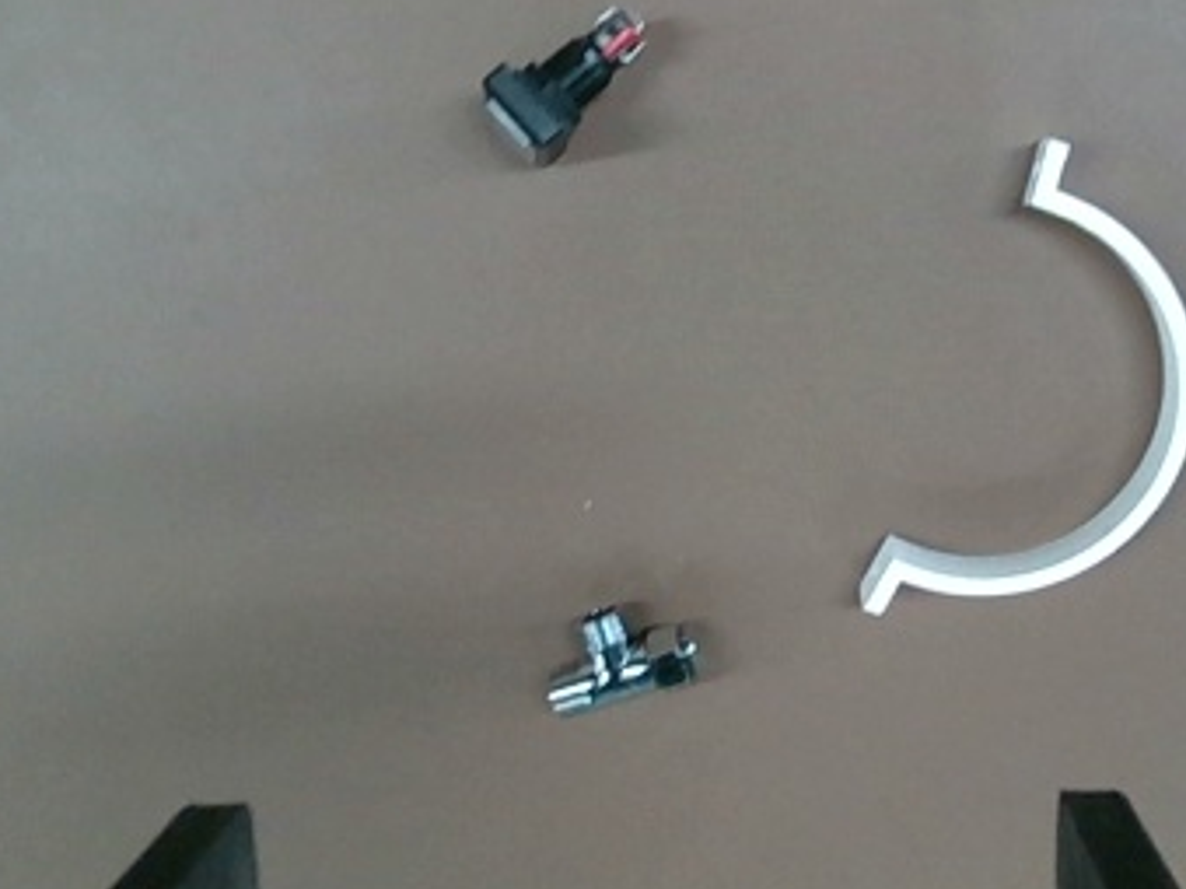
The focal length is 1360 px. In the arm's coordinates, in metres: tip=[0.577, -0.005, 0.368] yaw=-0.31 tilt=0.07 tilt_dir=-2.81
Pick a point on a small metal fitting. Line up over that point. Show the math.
Small metal fitting: pixel (624, 666)
Going straight down, the gripper lands at: (775, 352)
Offset right in the image: about -0.062 m
Offset up in the image: about -0.123 m
Image right, in the arm's axes = (cos(yaw), sin(yaw)) = (cos(-0.31), sin(-0.31)) = (0.952, -0.305)
Image up, in the arm's axes = (-sin(yaw), cos(yaw)) = (0.305, 0.952)
Move = offset right * image right + offset up * image up = -0.062 * (0.952, -0.305) + (-0.123) * (0.305, 0.952) = (-0.097, -0.098) m
Target = tip + move = (0.577, -0.005) + (-0.097, -0.098) = (0.480, -0.103) m
Distance to move = sqrt((-0.097)^2 + (-0.098)^2) = 0.138 m
Lined up to begin with (within 0.02 m)? 0.138 >= 0.02, so no
